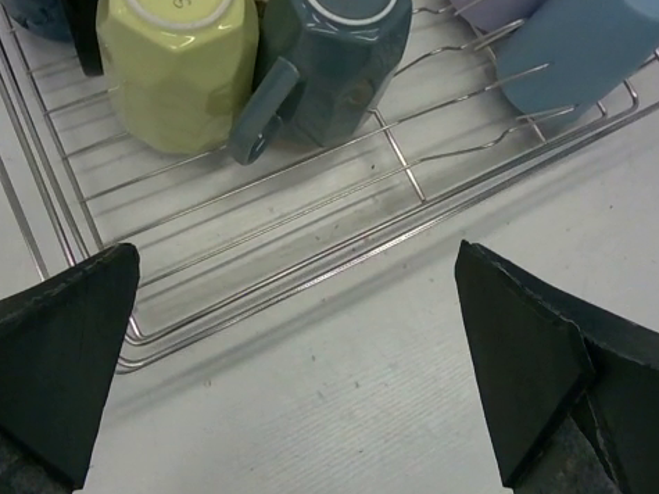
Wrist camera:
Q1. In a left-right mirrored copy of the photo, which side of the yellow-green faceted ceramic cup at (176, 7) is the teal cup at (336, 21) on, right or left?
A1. left

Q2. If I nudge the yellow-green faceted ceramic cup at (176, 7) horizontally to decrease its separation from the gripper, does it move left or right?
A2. right

